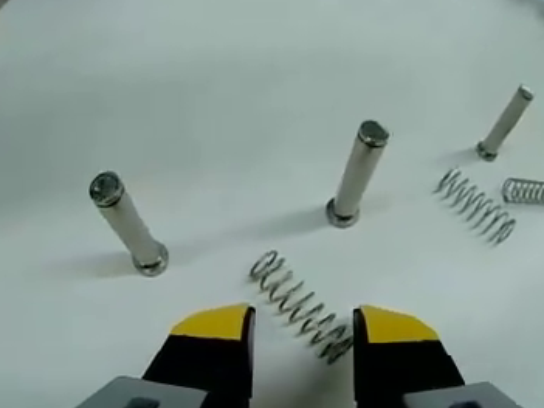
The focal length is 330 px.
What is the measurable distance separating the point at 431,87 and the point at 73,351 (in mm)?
289

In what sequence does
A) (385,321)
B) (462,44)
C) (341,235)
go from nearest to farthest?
(385,321), (341,235), (462,44)

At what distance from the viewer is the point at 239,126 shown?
191 millimetres

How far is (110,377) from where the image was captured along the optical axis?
0.113 metres

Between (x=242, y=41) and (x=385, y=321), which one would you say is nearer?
(x=385, y=321)

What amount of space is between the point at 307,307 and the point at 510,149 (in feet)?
0.621

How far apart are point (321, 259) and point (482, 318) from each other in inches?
3.42

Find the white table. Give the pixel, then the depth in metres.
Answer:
(289, 36), 0.254 metres

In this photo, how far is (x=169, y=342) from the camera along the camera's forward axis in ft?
0.287

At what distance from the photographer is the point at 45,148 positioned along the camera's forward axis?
0.175 m

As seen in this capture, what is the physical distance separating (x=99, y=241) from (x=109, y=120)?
86 millimetres

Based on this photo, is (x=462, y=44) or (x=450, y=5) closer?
(x=462, y=44)

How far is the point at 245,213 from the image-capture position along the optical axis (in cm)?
16.0

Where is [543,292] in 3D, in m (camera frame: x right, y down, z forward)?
(0.149, 0.057, 0.134)

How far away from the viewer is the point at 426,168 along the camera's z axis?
7.07 inches

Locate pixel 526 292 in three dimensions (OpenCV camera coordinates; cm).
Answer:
(13.5, 5.4, 13.5)

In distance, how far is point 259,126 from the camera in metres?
0.192

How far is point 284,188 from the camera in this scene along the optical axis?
0.168 metres
